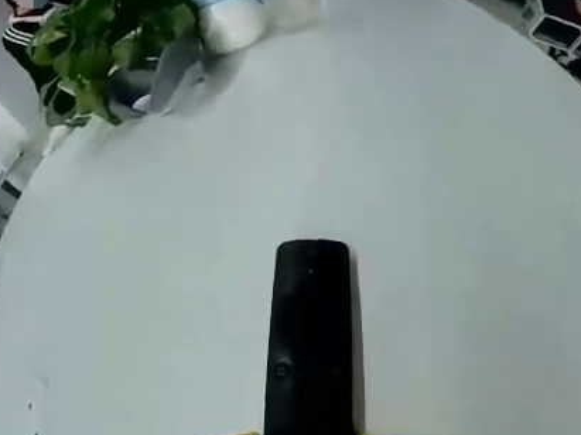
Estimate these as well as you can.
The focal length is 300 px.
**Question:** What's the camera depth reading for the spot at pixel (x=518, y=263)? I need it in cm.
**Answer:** 12.9 cm

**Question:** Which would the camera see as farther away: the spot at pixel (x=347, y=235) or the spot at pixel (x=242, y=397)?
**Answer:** The spot at pixel (x=347, y=235)

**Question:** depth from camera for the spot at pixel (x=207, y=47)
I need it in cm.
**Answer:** 41.9 cm

